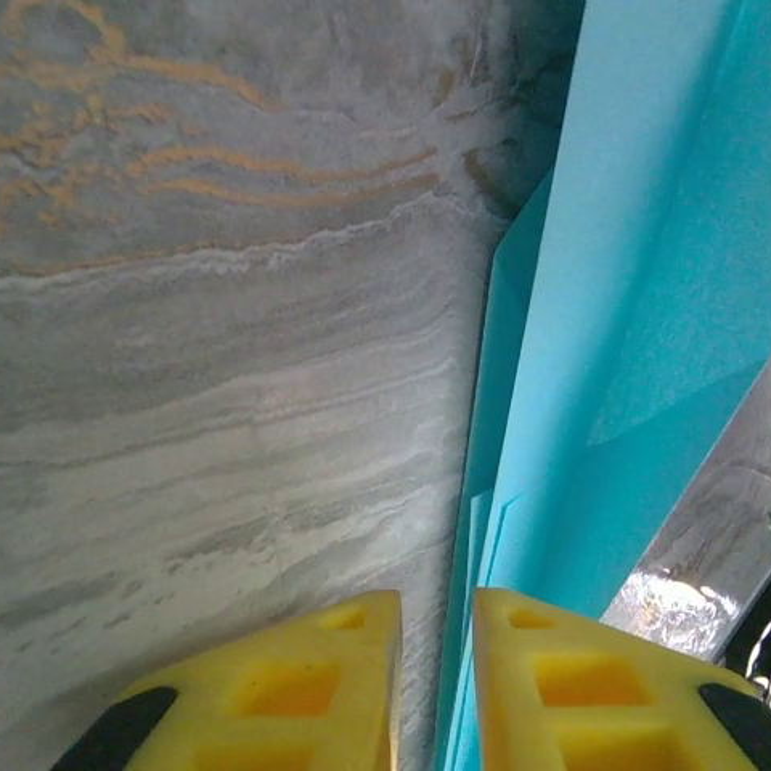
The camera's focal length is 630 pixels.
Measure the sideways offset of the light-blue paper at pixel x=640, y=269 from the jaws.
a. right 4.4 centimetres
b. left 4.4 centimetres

a

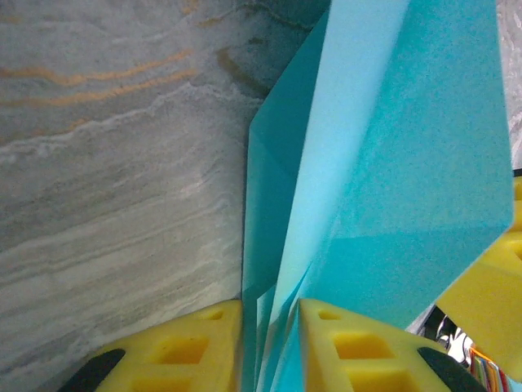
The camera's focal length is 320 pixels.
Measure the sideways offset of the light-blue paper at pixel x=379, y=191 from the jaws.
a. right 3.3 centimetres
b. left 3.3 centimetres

a

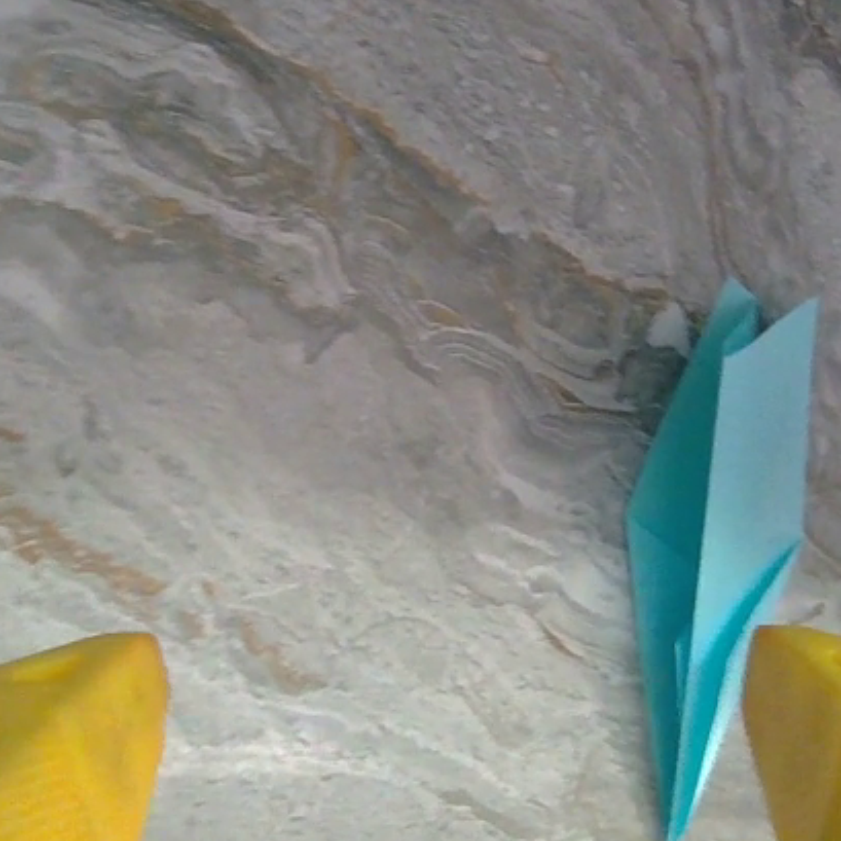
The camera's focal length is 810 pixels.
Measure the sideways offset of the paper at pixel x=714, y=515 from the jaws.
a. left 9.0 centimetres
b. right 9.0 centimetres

b

